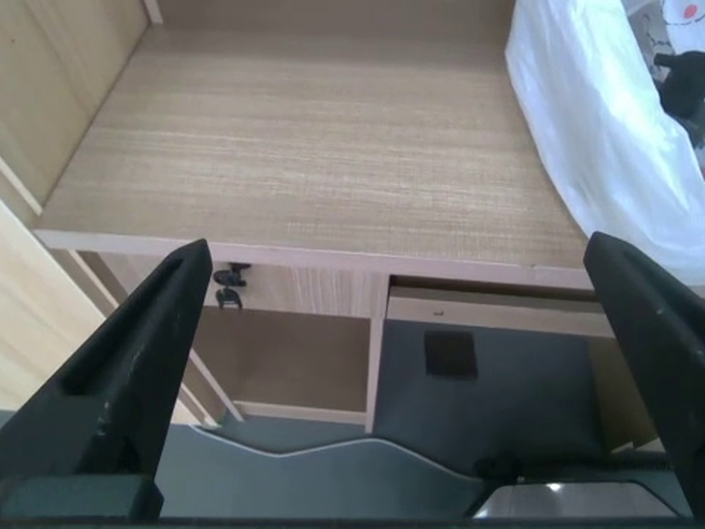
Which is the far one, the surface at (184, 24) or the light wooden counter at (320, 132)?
surface at (184, 24)
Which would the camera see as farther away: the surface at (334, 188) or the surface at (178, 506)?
surface at (178, 506)
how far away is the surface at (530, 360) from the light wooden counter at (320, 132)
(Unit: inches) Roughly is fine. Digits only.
33
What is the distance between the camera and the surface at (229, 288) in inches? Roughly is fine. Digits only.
18
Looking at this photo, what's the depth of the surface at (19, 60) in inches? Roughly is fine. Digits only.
15
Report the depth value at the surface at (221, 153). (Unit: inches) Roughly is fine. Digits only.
18
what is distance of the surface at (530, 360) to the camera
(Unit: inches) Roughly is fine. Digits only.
43
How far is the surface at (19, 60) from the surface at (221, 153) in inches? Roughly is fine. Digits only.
7
